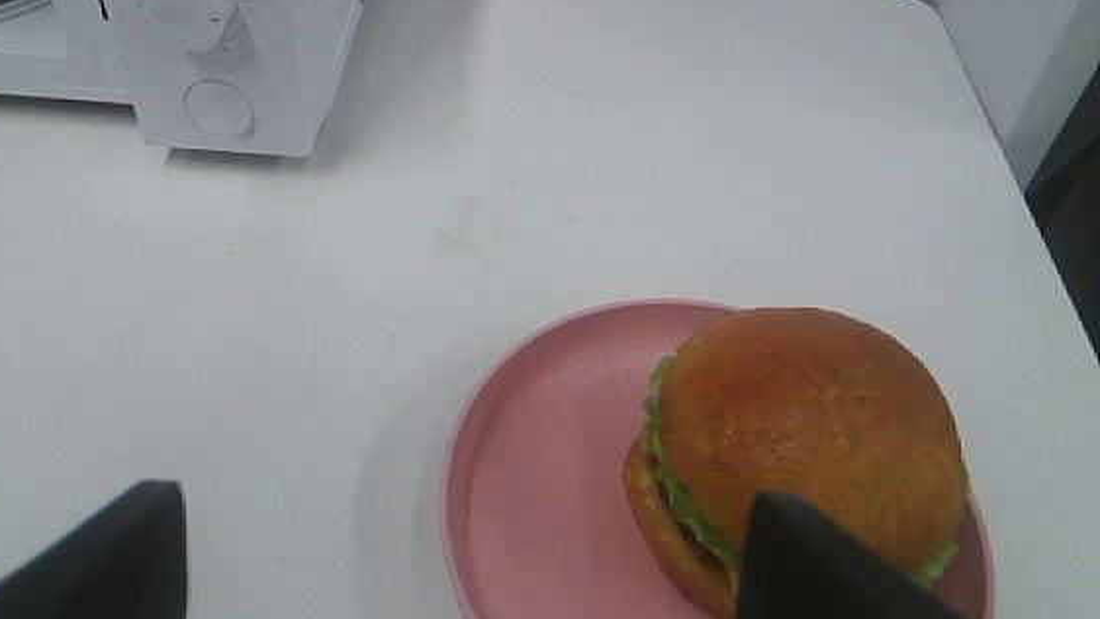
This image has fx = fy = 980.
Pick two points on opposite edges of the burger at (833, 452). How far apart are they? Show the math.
Actual span ≈ 11.7 cm
Opposite edges: (625, 482), (958, 435)
Apparent span = √((958 - 625)² + (482 - 435)²) = 336 px
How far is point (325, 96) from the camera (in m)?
0.54
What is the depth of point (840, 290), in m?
0.48
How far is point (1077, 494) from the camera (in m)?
0.41
